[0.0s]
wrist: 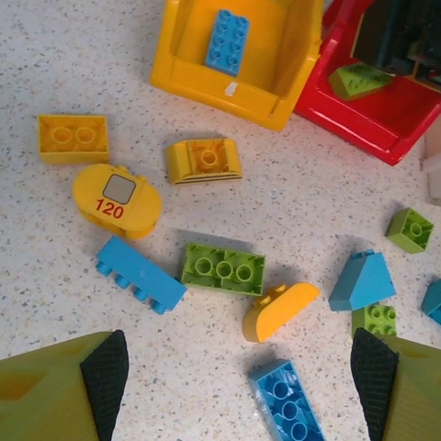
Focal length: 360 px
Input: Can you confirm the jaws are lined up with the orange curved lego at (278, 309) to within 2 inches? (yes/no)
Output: No.
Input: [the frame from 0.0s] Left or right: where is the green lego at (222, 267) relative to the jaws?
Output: Left.
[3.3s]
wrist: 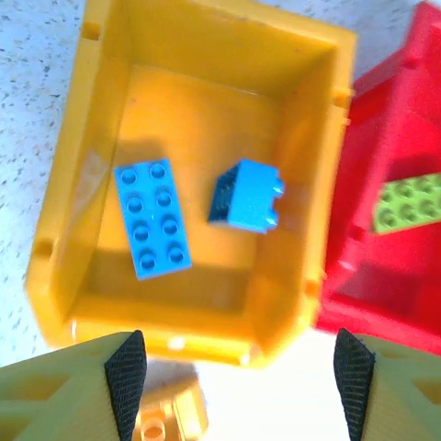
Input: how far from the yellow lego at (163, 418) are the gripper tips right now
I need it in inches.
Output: Roughly 5.6 inches.
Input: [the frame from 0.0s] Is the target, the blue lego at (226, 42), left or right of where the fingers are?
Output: Left.
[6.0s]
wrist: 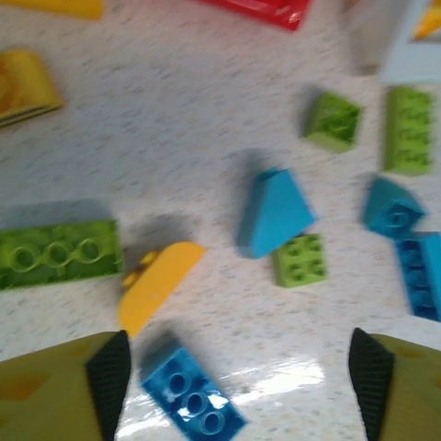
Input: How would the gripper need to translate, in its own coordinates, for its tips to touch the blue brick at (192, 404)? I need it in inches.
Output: 1.1 inches to the left, 4.6 inches down, 2.7 inches forward.
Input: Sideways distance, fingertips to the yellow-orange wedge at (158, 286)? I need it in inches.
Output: 1.8 inches to the left.
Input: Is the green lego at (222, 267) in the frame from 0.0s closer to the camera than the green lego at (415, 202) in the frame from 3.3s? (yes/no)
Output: No.
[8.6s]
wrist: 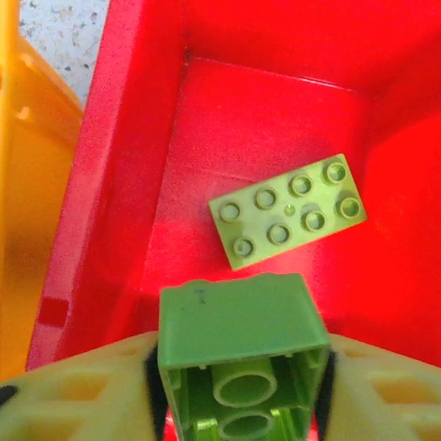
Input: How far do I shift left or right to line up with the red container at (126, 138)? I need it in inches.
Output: 1.3 inches to the left.
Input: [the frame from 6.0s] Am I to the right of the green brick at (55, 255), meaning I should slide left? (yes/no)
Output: Yes.
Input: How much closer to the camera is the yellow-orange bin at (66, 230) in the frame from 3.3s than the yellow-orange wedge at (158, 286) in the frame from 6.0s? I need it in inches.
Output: 1.9 inches.
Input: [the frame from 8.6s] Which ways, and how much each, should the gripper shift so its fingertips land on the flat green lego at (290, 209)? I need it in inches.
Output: 0.8 inches to the right, 0.3 inches up, 2.7 inches forward.
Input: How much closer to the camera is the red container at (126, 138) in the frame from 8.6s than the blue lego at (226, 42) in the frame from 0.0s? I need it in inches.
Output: 8.8 inches.
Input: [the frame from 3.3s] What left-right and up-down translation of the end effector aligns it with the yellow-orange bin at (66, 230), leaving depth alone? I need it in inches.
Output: 2.8 inches to the left, 0.1 inches up.
